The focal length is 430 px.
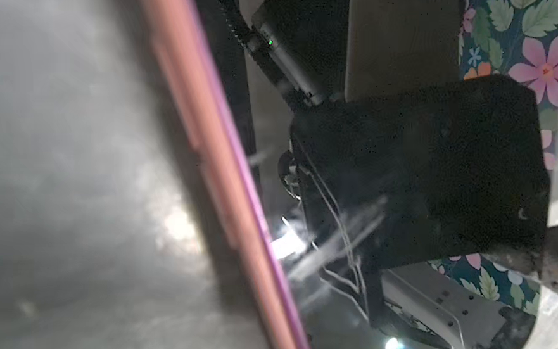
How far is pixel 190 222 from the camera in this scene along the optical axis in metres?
0.063

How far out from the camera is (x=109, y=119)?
53 millimetres

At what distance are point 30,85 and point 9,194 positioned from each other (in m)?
0.011

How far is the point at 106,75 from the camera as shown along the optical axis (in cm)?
5.2

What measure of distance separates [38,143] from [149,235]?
0.017m

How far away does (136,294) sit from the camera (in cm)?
6.2

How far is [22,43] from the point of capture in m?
0.047

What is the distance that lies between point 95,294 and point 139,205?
1.2 cm

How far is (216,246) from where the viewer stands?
6.7cm

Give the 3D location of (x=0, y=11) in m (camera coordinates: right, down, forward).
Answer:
(-0.025, -0.014, 0.046)

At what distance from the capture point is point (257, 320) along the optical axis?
76 mm

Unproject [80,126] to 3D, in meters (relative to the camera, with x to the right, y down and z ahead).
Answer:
(-0.021, -0.005, 0.052)

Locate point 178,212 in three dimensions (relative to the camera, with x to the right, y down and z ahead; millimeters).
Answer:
(-13, 5, 62)

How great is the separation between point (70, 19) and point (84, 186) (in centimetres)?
1.7

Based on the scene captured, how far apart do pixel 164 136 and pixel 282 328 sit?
3.9 cm

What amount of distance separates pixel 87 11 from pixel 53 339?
3.8 cm

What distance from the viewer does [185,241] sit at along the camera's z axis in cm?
6.4

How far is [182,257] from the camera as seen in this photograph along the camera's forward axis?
64 millimetres
